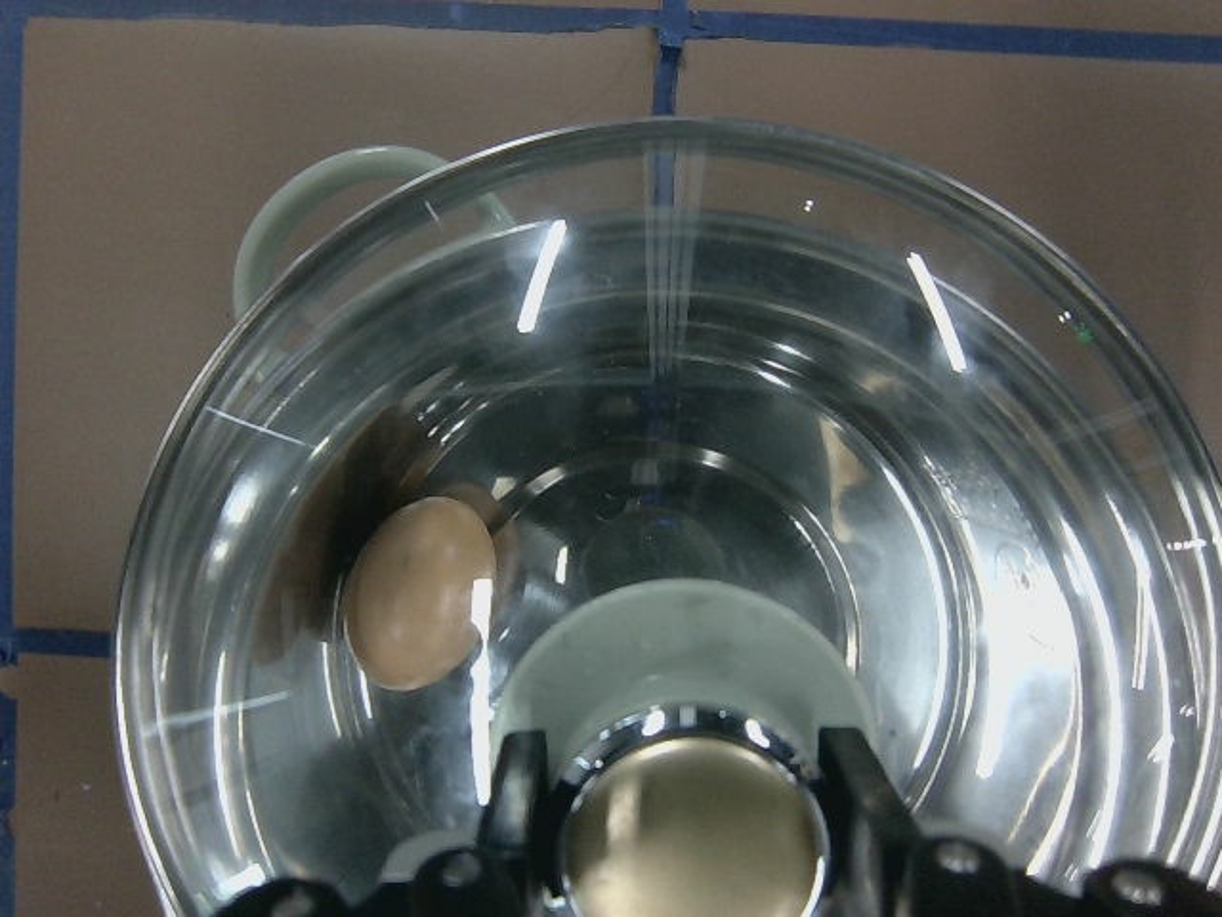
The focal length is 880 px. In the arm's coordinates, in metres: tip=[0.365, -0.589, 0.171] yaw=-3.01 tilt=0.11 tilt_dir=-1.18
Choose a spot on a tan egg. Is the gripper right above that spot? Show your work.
Tan egg: at (409, 591)
Going straight down, the gripper lands at: (682, 784)
Offset right in the image ≈ -0.073 m
Offset up in the image ≈ 0.023 m
Image right, in the arm's axes = (cos(yaw), sin(yaw)) = (cos(-3.01), sin(-3.01)) = (-0.991, -0.131)
Image up, in the arm's axes = (-sin(yaw), cos(yaw)) = (0.131, -0.991)
Move = offset right · image right + offset up · image up = -0.073 · (-0.991, -0.131) + 0.023 · (0.131, -0.991) = (0.075, -0.013) m
Goal = tip + move = (0.365, -0.589) + (0.075, -0.013) = (0.440, -0.602) m
Length of the move = √(0.075² + (-0.013)²) = 0.076 m
Lined up (within 0.02 m)? 0.076 ≥ 0.02, so no
